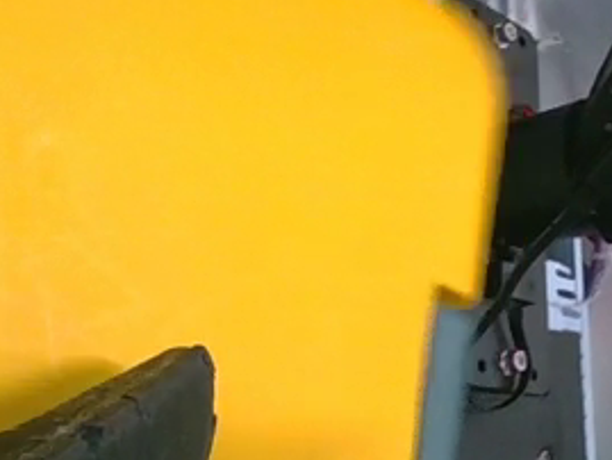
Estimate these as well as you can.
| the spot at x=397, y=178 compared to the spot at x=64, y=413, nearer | The spot at x=64, y=413. |
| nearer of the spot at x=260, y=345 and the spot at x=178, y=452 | The spot at x=178, y=452. |
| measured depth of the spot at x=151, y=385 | 13 cm. |
